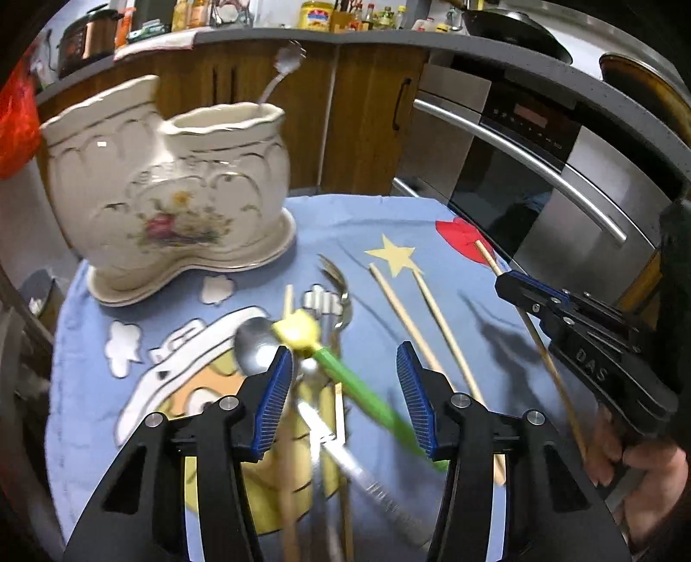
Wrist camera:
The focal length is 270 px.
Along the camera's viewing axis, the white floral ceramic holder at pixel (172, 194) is 4.9 inches out.
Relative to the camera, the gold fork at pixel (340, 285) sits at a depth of 7.9 inches.
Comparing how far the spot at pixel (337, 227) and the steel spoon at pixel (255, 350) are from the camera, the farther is the spot at pixel (337, 227).
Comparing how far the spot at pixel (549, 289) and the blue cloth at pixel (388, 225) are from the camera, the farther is the blue cloth at pixel (388, 225).
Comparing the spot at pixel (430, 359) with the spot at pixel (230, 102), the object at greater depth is the spot at pixel (230, 102).
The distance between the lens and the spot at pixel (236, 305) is 7.1 inches.
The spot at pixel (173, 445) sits 2.3 inches from the camera.
